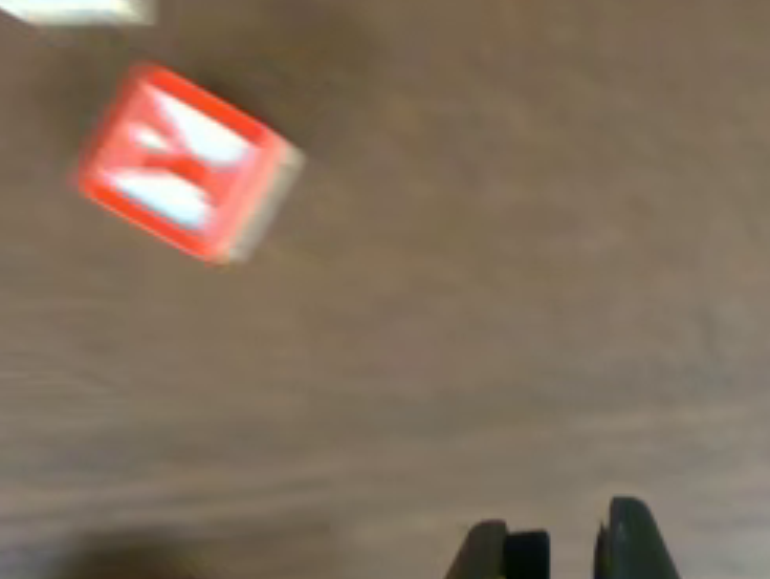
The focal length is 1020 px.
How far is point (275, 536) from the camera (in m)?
0.237
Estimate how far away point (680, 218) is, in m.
0.246
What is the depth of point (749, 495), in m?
0.245
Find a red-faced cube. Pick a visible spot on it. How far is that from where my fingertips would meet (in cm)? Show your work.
Where the fingertips would meet: pixel (521, 574), depth ~ 9.5 cm
Red-faced cube: pixel (193, 168), depth ~ 20.8 cm
Forward = object depth - fingertip depth = 20.8 - 9.5 = 11.3 cm
Right of the fingertips ~ -6.8 cm
Down from the fingertips ~ -4.3 cm
Distance = sqrt(forward**2 + right**2 + down**2) = sqrt(11.3**2 + (-6.8)**2 + (-4.3)**2) = 13.9 cm
